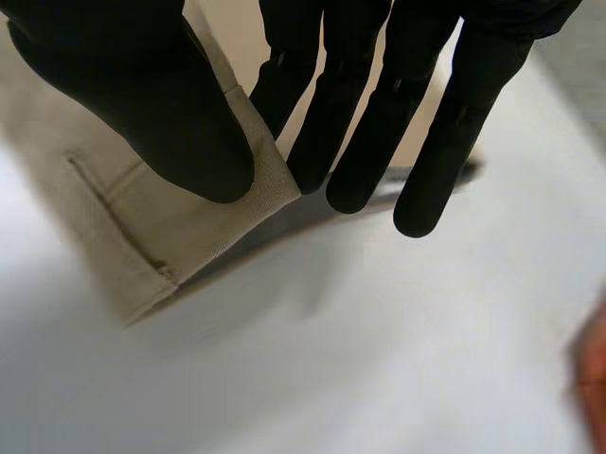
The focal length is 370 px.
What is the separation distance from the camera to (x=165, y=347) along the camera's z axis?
0.573ft

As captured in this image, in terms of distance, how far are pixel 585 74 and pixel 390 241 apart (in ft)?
1.725

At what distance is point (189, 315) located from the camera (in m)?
0.182

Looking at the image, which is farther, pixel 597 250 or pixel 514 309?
pixel 597 250

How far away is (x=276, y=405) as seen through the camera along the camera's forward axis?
185mm

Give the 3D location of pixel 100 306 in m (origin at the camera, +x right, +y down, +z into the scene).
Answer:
(-0.091, 0.038, 0.169)

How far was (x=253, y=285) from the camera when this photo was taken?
19.7cm

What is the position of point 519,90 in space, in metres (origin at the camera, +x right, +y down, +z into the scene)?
(0.295, -0.179, 0.496)

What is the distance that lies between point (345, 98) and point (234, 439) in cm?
16.0

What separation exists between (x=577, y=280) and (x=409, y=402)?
0.815 feet

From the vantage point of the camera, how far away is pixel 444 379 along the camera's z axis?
0.744 ft

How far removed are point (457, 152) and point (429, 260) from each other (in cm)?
15.0

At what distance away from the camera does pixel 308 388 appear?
0.193 m

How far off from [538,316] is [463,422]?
0.406 feet

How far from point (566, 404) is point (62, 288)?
1.081ft

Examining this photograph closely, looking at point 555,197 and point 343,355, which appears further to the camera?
point 555,197

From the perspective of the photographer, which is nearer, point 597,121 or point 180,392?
point 180,392

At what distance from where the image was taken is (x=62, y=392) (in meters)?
0.157

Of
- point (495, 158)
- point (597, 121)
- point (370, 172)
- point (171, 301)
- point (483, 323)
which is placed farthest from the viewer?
point (597, 121)

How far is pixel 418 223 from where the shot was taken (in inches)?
4.78

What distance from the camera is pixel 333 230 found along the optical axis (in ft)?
0.743

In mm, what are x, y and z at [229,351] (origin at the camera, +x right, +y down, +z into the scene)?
(-35, 63, 184)

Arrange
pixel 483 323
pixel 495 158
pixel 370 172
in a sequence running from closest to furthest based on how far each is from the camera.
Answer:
pixel 370 172
pixel 483 323
pixel 495 158
